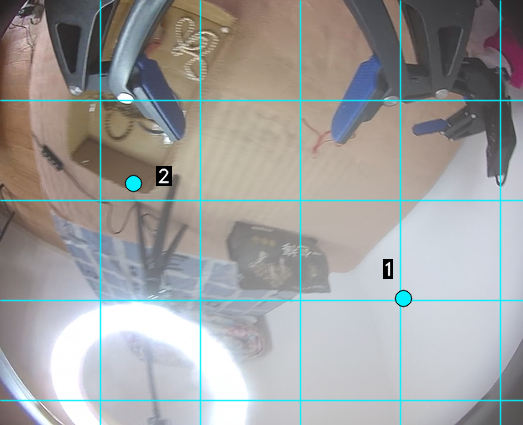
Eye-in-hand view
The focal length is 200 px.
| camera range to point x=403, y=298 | 41.8 centimeters |
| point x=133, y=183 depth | 25.9 centimeters |
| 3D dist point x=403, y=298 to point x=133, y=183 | 69.8 centimeters |
